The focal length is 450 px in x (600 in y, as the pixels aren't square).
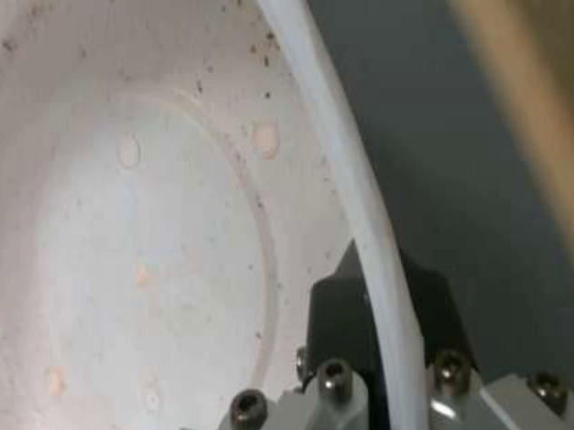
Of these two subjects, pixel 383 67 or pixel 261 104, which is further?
pixel 383 67

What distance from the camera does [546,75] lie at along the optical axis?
174mm

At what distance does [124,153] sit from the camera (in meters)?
0.18

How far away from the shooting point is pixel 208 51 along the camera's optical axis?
0.536 ft

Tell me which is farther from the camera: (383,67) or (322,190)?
(383,67)

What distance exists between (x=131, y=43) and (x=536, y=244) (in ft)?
0.57

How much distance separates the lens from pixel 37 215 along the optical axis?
7.91 inches

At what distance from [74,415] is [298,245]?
12.4 centimetres

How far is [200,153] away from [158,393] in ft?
0.27

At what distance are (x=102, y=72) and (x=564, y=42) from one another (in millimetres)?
183

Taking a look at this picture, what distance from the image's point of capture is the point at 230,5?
0.16 meters

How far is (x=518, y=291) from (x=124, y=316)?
17.1 cm

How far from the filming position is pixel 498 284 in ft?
0.64

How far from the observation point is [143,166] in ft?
0.60

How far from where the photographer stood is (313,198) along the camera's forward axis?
0.16 m

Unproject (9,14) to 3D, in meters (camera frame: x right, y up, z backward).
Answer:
(-0.103, 0.056, -0.180)

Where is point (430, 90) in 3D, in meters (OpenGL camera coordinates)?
(0.067, 0.043, -0.204)

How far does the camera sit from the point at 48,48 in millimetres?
183

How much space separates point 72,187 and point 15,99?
34 mm

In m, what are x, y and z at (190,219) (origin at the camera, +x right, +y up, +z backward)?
(-0.037, -0.002, -0.179)
